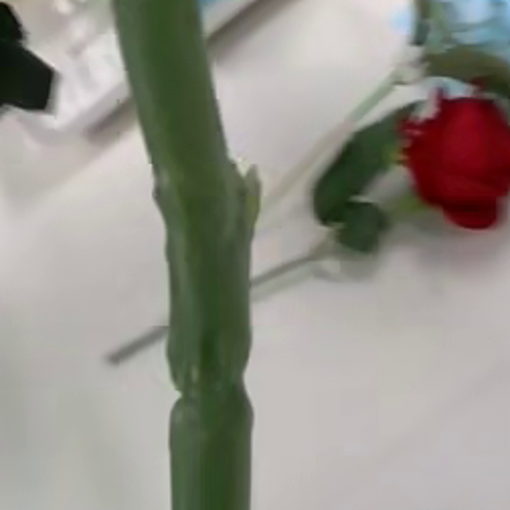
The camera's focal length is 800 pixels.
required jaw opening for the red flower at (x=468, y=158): 62mm
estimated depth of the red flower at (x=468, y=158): 433mm
